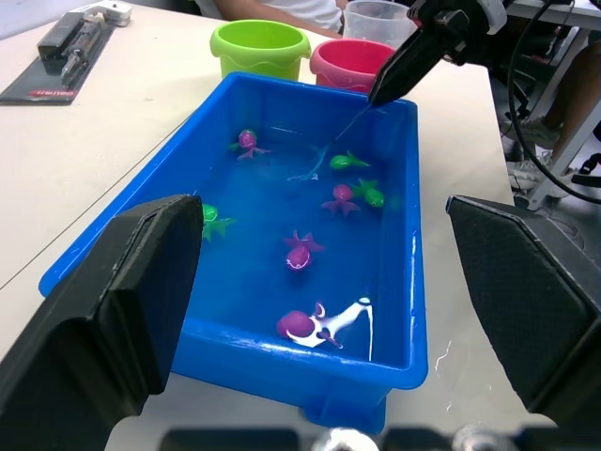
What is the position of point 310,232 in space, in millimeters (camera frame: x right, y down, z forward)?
(10, 6, 289)

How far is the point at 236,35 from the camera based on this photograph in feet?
1.455

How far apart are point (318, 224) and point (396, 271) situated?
3.89 inches

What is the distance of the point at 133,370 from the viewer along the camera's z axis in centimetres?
6.3

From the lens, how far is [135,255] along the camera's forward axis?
0.205 feet

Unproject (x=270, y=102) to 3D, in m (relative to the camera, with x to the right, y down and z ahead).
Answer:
(-0.026, -0.122, 0.364)

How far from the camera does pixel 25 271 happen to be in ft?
0.853

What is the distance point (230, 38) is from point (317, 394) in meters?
0.409

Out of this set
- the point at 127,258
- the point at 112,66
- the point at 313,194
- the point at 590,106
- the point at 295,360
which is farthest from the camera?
the point at 590,106

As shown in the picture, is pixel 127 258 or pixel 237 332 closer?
pixel 127 258

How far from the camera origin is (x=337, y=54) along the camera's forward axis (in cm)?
43.2

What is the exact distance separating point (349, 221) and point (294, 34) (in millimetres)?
271

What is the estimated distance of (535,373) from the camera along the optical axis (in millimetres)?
65

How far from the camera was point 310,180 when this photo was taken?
34.2 cm

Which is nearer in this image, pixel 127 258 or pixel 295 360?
pixel 127 258

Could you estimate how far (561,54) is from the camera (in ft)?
5.023

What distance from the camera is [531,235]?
6.7cm

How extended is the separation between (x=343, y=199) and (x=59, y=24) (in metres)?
0.559

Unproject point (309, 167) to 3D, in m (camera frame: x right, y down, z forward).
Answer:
(0.012, -0.056, 0.358)

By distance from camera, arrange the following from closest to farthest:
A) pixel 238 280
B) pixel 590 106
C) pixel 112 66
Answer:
pixel 238 280
pixel 112 66
pixel 590 106

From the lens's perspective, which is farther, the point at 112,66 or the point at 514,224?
the point at 112,66

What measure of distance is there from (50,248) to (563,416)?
0.320 meters

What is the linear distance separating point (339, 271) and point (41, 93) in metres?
0.436
